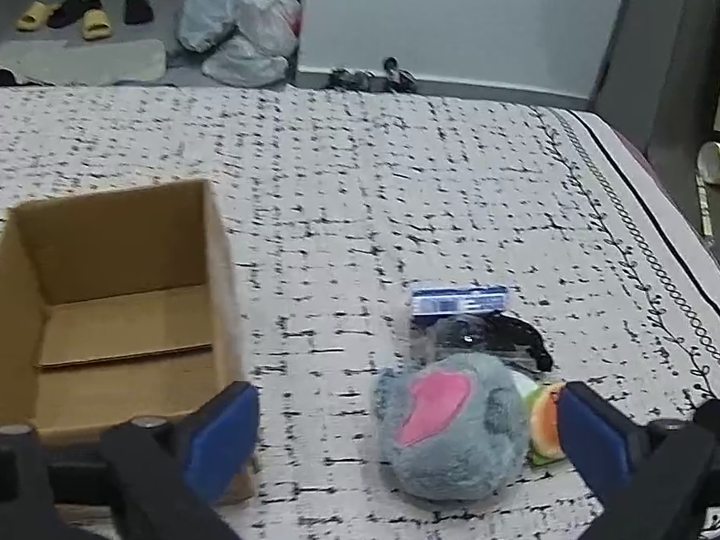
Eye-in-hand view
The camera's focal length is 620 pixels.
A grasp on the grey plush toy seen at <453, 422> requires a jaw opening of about nine centimetres.
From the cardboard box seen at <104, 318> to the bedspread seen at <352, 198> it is twenty-six centimetres.
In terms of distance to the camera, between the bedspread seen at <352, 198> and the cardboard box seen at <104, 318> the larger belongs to the bedspread.
